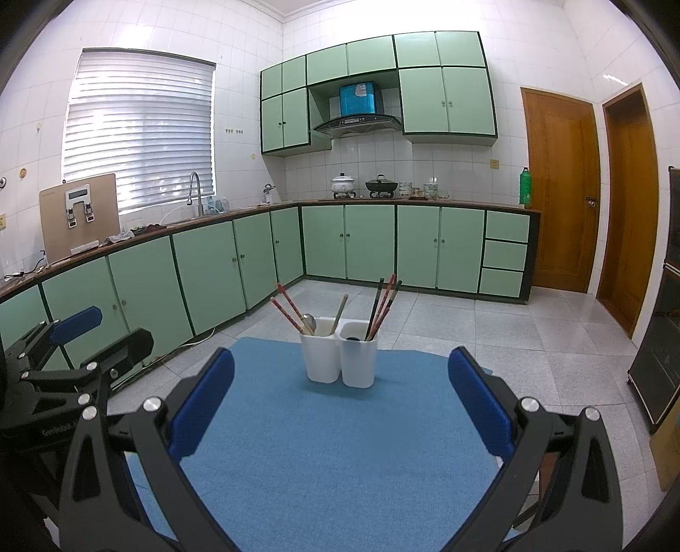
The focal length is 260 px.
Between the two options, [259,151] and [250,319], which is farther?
[259,151]

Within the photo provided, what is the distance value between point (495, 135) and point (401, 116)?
796mm

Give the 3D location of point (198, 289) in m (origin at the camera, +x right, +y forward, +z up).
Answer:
(-0.933, 1.523, -0.076)

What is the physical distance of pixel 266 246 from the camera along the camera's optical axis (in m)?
2.072

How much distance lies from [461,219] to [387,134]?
4.025 feet

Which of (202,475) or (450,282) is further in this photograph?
(450,282)

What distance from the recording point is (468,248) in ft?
6.199

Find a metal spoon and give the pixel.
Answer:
[309, 323]

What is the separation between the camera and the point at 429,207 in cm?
193.2

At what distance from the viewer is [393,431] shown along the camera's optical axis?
39.0 centimetres

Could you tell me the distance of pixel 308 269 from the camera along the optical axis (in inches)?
104.26

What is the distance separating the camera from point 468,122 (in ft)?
5.330

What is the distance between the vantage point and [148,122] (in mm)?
1341

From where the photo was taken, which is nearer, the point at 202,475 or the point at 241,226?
the point at 202,475

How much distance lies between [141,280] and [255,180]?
1779 mm

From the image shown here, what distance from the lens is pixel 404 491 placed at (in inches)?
10.75

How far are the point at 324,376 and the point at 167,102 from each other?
2377mm

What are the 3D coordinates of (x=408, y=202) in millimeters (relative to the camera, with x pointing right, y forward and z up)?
(540, 1995, 608)

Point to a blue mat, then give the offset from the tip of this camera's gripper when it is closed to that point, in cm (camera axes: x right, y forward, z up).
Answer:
(340, 446), offset (-0.3, 23.6, -24.1)
